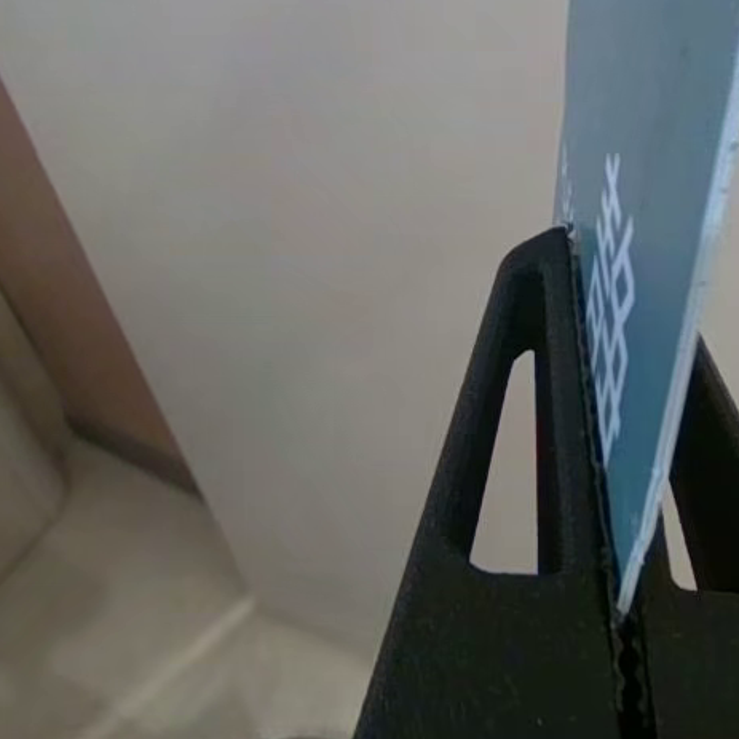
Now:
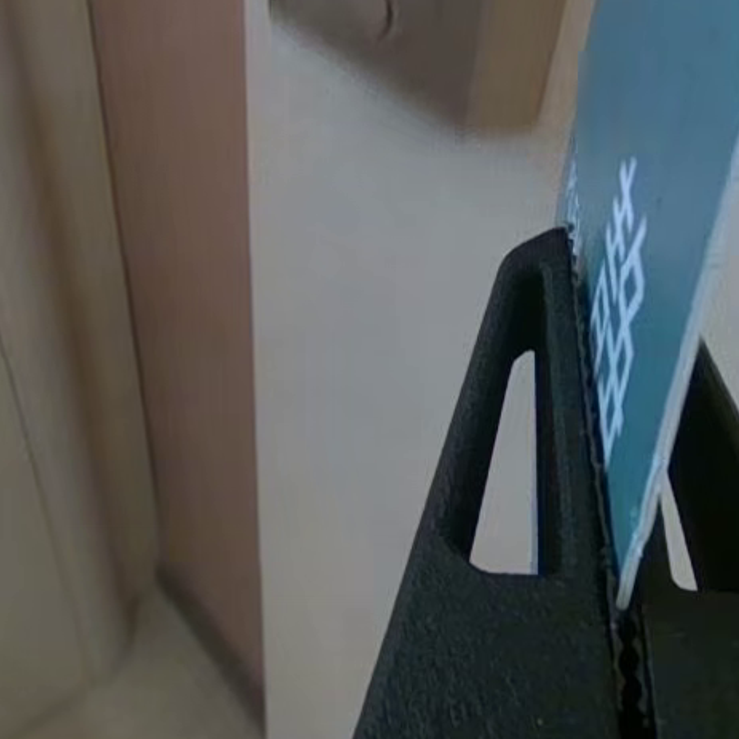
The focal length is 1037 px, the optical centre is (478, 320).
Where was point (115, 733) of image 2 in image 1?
[85, 553]
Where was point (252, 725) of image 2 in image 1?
[196, 504]
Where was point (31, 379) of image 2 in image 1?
out of view
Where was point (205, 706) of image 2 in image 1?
[151, 506]
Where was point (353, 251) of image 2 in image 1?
out of view
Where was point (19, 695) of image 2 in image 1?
out of view
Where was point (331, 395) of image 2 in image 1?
out of view
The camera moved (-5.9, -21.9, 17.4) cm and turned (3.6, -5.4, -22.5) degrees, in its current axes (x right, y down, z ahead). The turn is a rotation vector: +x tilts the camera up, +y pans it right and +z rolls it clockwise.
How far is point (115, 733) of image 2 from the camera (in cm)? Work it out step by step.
In image 1: (85, 553)
Lens distortion: small
Corrected for the turn = (85, 553) rotated by (-3.6, 5.4, 22.5) degrees = (118, 465)
Disparity in y = 465 - 733 = -268 px
Pixels from centre = 465 - 320 = 145 px
Depth = (focal length * move down - pixels from centre * move ahead) / disparity = (1037 * (-21.9) - 145 * 17.4) / (-268) = (-22710.3 - 2523) / (-268) = -25233.3 / (-268) = 94.2 cm
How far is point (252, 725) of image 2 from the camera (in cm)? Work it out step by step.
In image 1: (196, 504)
Lens distortion: small
Corrected for the turn = (196, 504) rotated by (-3.6, 5.4, 22.5) degrees = (234, 463)
Disparity in y = 463 - 725 = -262 px
Pixels from centre = 463 - 320 = 143 px
Depth = (focal length * move down - pixels from centre * move ahead) / disparity = (1037 * (-21.9) - 143 * 17.4) / (-262) = (-22710.3 - 2488.2) / (-262) = -25198.5 / (-262) = 96.2 cm
